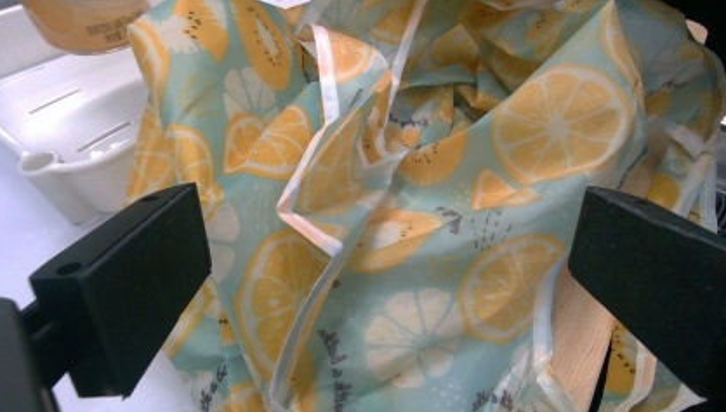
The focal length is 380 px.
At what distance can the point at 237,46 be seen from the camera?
0.15 metres

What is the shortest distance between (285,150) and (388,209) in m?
0.06

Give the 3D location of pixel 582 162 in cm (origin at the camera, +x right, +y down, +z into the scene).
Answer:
(8.5, -1.7, 14.6)

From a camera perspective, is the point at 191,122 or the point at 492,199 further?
the point at 492,199

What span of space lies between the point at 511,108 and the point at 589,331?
0.325ft

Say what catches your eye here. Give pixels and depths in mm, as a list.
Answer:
- bag (412,199): 178 mm

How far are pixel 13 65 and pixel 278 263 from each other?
30.8cm

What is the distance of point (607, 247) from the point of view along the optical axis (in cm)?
8.2

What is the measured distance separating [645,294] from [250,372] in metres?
0.11

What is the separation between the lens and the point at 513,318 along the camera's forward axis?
14.9cm

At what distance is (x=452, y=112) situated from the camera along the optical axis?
244 millimetres

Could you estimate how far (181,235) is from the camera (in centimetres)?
8.0

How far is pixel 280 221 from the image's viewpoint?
5.25 inches

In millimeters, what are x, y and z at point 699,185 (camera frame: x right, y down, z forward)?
(188, -12, 209)

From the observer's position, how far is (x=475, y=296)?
0.14 meters

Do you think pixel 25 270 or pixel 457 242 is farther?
pixel 25 270

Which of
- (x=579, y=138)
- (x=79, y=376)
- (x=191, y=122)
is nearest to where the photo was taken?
(x=79, y=376)

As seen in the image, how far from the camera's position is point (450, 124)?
23.7 centimetres
